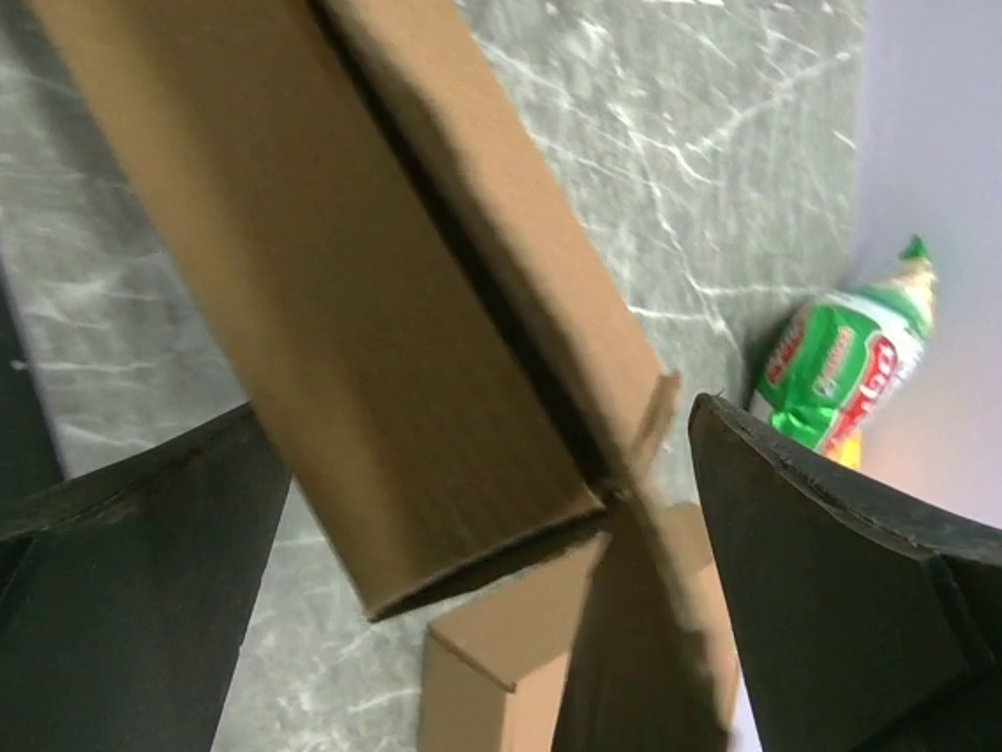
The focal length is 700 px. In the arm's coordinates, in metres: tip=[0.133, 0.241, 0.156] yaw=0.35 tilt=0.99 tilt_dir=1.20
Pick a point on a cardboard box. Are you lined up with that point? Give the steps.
Cardboard box: pixel (494, 668)
Spot straight below the gripper: (213, 319)
Error right in the picture: about 0.100 m
Error up in the picture: about -0.177 m
Picture right, in the arm's axes = (cos(yaw), sin(yaw)) = (cos(0.35), sin(0.35)) = (0.939, 0.343)
Picture up, in the arm's axes = (-sin(yaw), cos(yaw)) = (-0.343, 0.939)
Move = error right * picture right + error up * picture up = 0.100 * (0.939, 0.343) + (-0.177) * (-0.343, 0.939) = (0.155, -0.132) m
Target = tip + move = (0.133, 0.241) + (0.155, -0.132) = (0.288, 0.109) m
Length of the move = sqrt(0.155^2 + (-0.132)^2) = 0.204 m
Lined up (within 0.02 m)? 0.204 >= 0.02, so no
